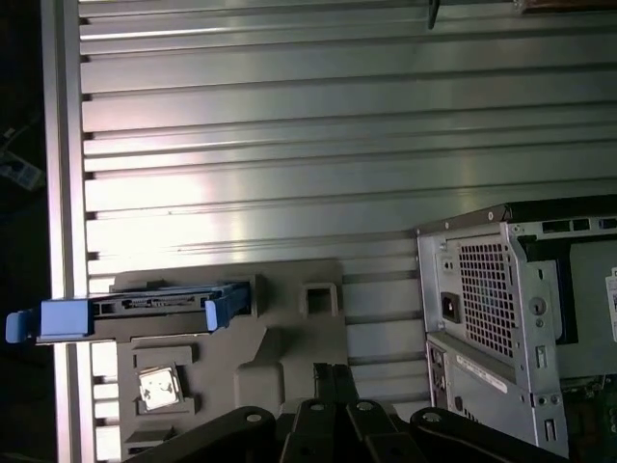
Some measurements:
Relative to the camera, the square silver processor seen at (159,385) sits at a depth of 34 cm.
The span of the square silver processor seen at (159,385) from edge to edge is 4 cm.
